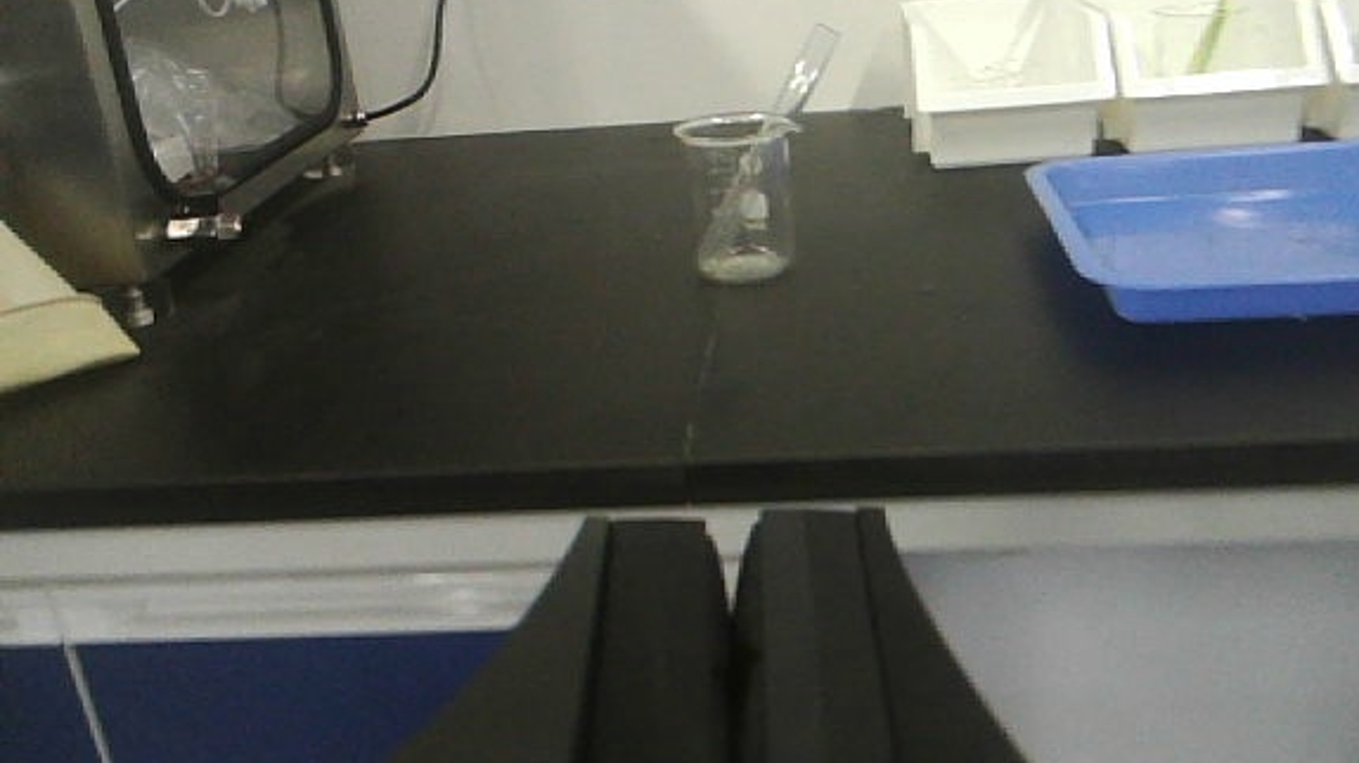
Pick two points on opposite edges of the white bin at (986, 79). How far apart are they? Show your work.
Physical size ~ 15.5 cm
Endpoints: (913, 84), (1111, 71)
Apparent size = sqrt((1111 - 913)**2 + (84 - 71)**2) = 198 px
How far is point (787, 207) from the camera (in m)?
0.764
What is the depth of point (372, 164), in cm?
116.7
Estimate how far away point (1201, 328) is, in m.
0.632
